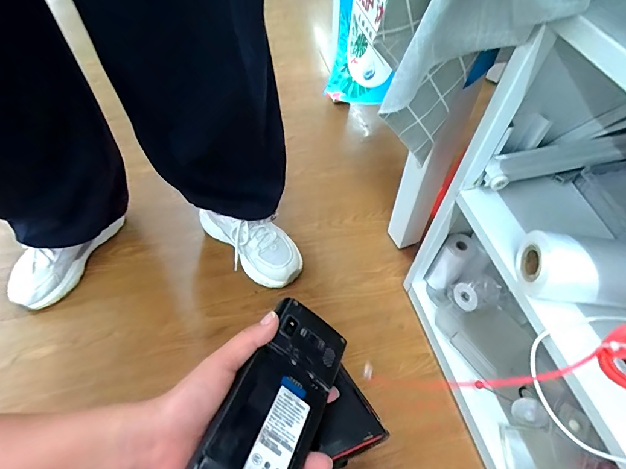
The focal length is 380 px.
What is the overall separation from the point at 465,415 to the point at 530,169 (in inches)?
14.99

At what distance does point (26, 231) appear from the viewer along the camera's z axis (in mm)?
631

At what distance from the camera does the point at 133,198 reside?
0.837m

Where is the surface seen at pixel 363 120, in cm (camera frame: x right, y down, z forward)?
(13.3, -30.1, 100.5)

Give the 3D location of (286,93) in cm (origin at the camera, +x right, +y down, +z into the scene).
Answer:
(-7.3, -39.0, 104.9)

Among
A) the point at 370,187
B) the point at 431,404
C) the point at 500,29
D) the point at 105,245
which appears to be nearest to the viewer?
the point at 500,29

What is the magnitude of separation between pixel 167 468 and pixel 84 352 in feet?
1.736

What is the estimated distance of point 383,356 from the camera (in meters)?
0.671

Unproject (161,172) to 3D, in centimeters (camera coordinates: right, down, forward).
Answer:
(-23.3, -9.6, 58.4)

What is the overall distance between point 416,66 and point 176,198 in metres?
0.647

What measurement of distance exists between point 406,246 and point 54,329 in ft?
2.229

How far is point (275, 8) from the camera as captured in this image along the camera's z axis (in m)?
1.300

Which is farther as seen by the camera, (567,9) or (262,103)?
(262,103)

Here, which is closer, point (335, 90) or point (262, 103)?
point (262, 103)

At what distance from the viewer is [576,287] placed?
37.0 centimetres

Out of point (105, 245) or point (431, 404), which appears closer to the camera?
point (431, 404)

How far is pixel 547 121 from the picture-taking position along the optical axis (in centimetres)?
43.0

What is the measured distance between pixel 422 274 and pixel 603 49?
462 mm

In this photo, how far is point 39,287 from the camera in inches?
27.06

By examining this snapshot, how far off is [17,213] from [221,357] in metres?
0.507

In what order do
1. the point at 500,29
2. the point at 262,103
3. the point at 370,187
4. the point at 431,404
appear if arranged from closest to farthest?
the point at 500,29 → the point at 262,103 → the point at 431,404 → the point at 370,187

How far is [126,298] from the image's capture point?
71.8 cm

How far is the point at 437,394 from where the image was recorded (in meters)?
0.634
